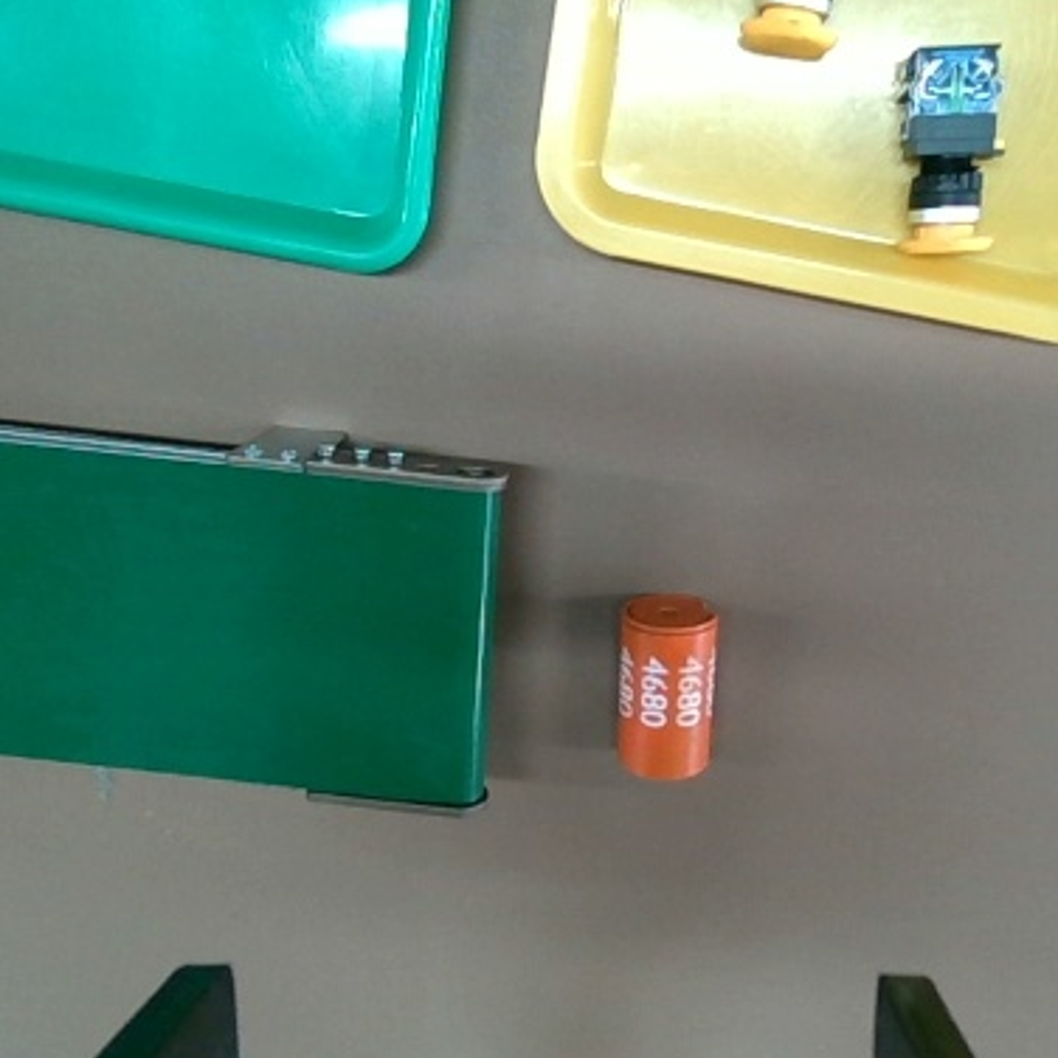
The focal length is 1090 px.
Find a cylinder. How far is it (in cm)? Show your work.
Position in the image: (665, 634)
Edges: (668, 595), (668, 780)
Span in pixels = 780 − 595 = 185 px
Physical span ≈ 8.9 cm
Depth = focal length × physical span ÷ span in pixels = 1090 × 8.9 ÷ 185 = 52.4 cm
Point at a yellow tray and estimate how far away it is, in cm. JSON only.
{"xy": [707, 156], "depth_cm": 46.3}
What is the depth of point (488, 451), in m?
0.512
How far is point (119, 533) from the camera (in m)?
0.459
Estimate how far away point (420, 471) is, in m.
0.454
